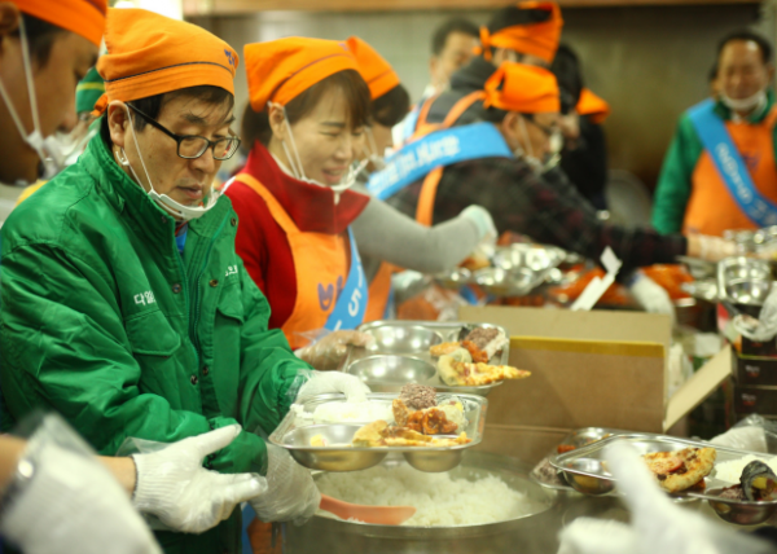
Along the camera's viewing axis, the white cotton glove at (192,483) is 1.43 m out.
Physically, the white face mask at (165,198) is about 0.17 m in length.
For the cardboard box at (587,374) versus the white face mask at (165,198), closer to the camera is the white face mask.
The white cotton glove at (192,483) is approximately 0.13 m in width.
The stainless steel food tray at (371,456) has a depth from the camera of 1.53 m.
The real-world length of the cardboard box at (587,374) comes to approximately 0.46 m.
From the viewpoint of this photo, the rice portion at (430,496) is 1.91 m away.
